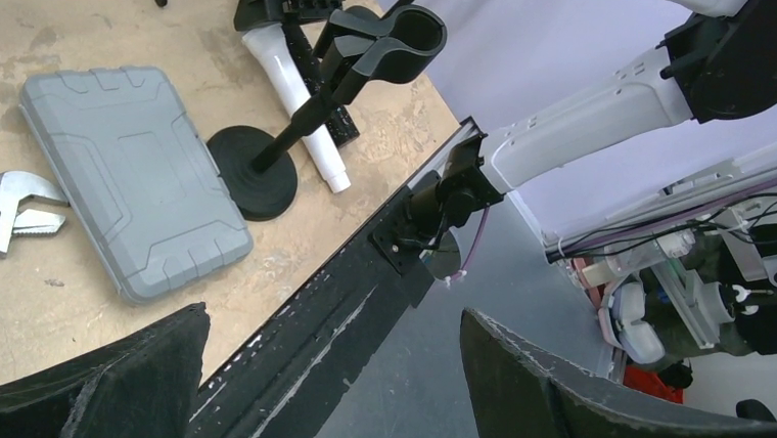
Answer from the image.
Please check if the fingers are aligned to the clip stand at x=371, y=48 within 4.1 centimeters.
Yes

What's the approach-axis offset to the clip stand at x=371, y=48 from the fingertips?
21.7 centimeters from the fingertips.

